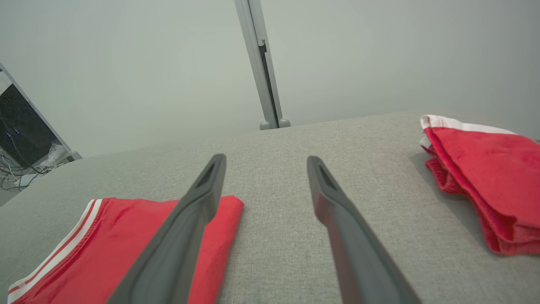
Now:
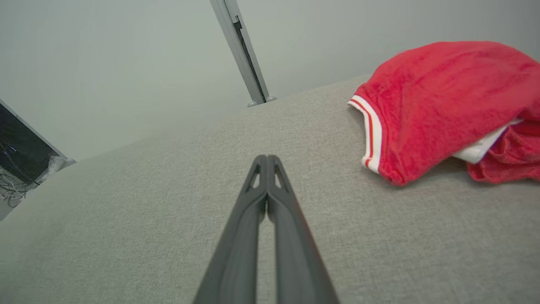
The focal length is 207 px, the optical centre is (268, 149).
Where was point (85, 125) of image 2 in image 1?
[95, 120]
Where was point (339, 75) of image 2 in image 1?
[353, 108]
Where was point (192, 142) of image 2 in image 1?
[209, 158]
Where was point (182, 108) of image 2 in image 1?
[195, 118]
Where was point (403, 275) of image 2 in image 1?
out of view
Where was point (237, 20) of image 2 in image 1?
[263, 44]
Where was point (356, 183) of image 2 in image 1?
[376, 230]
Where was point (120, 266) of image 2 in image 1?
hidden
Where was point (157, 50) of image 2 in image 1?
[181, 61]
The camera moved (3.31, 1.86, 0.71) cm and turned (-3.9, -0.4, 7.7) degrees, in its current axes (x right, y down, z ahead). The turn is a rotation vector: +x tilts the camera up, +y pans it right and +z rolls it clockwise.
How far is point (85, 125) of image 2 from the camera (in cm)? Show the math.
Same point in image 1: (95, 120)
Lens distortion: too large to triangulate
Depth ≈ 82.7 cm
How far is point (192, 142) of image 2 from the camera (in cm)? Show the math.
Same point in image 1: (209, 158)
Lens distortion: small
Without the rotation = (209, 158) rotated by (3.9, 0.4, -7.7) degrees = (211, 152)
Parallax in x = 211 - 192 = 19 px
Pixels from centre = 211 - 268 = -57 px
Depth = (focal length × move right - pixels from centre × move ahead) / parallax = (207 × 3.31 - (-57) × 0.71) / 19 = (685.17 - (-40.47)) / 19 = 725.64 / 19 = 38.2 cm
